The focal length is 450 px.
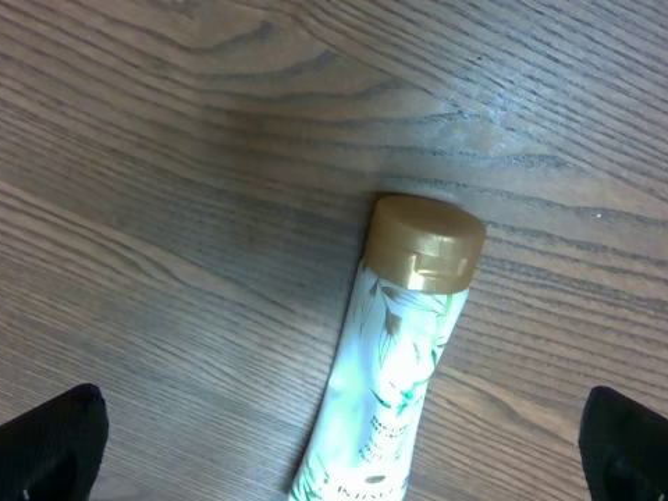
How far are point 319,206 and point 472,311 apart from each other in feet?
0.313

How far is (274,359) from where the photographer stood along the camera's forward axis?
25.0 cm

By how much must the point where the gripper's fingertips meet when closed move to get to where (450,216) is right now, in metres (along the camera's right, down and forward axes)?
(0.051, -0.049, 0.102)

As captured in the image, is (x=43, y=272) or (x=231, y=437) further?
(x=231, y=437)

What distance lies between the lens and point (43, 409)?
79 millimetres

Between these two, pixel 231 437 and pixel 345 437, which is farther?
pixel 231 437

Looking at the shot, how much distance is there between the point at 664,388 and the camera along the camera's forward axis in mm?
239

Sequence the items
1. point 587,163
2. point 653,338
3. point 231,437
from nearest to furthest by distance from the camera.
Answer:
point 587,163 → point 653,338 → point 231,437

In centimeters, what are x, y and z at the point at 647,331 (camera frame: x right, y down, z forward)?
(16.2, 4.2, 22.9)

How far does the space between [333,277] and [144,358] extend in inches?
4.71

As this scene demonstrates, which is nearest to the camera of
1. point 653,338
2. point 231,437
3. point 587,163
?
point 587,163

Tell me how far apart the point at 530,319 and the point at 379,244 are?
0.102 m

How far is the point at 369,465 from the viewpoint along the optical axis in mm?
215

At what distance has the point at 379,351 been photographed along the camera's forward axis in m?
0.192

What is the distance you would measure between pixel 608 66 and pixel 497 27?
52 millimetres

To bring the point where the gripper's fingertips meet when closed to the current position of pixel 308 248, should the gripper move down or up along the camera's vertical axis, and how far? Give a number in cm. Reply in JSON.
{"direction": "up", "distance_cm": 3.5}

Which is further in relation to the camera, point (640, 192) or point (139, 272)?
point (139, 272)

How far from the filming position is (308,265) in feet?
0.760

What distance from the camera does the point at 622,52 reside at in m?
0.192

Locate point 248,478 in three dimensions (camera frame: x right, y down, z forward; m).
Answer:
(-0.053, 0.140, 0.277)

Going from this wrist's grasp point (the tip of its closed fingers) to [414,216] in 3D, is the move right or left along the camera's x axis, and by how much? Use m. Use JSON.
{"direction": "right", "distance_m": 0.033}

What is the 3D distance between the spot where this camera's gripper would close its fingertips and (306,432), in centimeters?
18.3

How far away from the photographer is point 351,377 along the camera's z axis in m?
0.220

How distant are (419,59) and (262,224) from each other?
0.349ft

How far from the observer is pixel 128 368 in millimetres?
259

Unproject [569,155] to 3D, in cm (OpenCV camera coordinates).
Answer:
(10.8, -4.4, 20.6)

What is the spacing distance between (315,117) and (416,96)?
47mm
